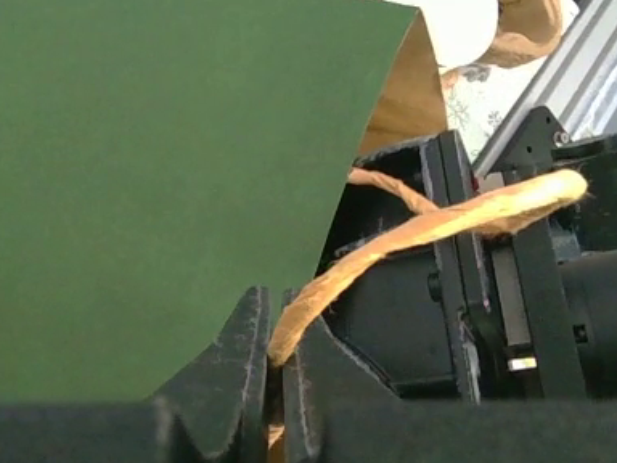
Farther one, the point at (x=463, y=417) or the point at (x=63, y=348)?
Answer:
The point at (x=63, y=348)
Distance of the point at (x=396, y=201) from the lens in centimeters? Roughly is fine.
Answer:
19 cm
Let me check the distance from the point at (x=463, y=417) to the point at (x=246, y=221). (in centimeters) Roughly is fine.
Answer:
15 cm
